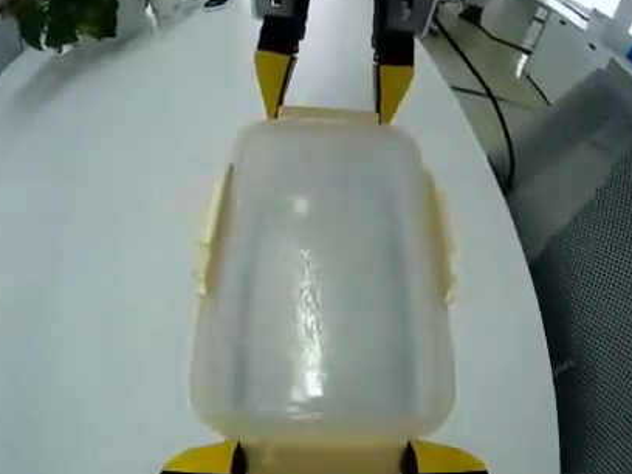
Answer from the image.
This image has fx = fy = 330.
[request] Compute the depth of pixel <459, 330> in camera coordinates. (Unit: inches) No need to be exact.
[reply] 8 in from the camera.
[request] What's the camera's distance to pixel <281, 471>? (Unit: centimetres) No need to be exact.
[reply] Approximately 10 cm.
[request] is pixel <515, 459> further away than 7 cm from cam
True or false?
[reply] true
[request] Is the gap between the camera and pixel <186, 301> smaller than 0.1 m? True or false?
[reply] false
